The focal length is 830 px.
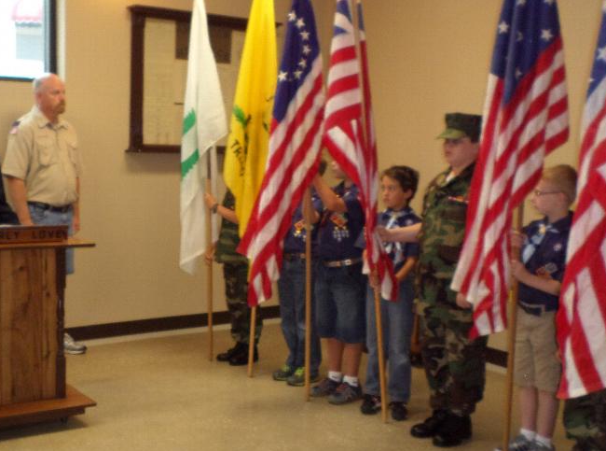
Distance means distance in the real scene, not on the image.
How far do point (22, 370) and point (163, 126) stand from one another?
7.51 feet

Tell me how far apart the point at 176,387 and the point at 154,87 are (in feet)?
6.98

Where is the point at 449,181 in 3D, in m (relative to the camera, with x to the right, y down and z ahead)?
(0.63, -0.19, 3.52)

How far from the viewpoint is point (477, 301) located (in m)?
3.19

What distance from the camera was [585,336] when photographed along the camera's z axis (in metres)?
2.66

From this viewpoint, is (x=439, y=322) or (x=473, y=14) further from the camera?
(x=473, y=14)

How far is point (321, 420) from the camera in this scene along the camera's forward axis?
4.01 meters

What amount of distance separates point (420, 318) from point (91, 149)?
2.68 meters

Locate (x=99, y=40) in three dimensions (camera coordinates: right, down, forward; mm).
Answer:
(-1317, -1196, 5380)

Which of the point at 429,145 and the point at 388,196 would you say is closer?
the point at 388,196

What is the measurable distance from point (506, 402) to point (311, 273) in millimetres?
1386

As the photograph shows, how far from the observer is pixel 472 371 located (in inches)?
140

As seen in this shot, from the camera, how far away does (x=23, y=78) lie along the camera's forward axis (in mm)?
5199

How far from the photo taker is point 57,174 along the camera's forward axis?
496 centimetres

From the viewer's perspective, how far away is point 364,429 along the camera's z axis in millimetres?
3880

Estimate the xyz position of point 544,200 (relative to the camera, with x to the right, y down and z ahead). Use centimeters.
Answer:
(94, -10, 317)

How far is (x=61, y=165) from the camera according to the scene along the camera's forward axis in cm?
498

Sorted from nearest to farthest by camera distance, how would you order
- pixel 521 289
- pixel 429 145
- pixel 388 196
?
pixel 521 289, pixel 388 196, pixel 429 145

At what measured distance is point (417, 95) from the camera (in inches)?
220

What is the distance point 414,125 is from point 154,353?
227 cm

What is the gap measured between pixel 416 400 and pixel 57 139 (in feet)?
8.42

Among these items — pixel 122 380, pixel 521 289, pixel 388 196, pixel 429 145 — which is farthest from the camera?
pixel 429 145
